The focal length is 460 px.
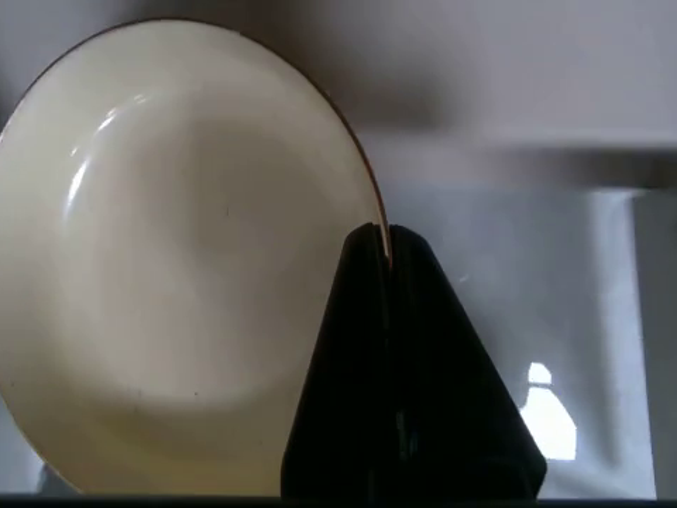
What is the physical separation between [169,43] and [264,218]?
0.198 feet

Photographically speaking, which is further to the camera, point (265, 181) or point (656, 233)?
point (656, 233)

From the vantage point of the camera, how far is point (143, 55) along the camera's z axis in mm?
145

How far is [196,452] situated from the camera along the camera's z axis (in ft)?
0.523

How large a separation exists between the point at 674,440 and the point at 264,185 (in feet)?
1.401

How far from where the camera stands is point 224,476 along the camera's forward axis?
0.500 ft

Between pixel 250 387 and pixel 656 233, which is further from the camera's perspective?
pixel 656 233

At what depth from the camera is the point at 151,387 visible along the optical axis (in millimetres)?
167

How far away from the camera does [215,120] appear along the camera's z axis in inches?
6.06

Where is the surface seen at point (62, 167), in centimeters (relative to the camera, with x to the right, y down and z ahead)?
(-9.8, -3.1, 16.6)

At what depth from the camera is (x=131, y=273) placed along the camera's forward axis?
171 mm

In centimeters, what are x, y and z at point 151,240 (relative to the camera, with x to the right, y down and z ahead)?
(-6.7, -0.5, 16.9)

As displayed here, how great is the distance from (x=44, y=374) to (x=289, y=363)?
0.281 feet

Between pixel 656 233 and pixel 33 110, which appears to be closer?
pixel 33 110

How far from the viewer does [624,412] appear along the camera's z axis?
1.815ft

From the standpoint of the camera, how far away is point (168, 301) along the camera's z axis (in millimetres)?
170

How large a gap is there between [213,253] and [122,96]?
0.198ft

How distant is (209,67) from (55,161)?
0.068 m

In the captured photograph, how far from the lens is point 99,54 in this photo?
0.480ft

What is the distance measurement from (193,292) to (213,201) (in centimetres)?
3.4

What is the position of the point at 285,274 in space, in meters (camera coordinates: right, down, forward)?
(-0.018, 0.007, 0.160)
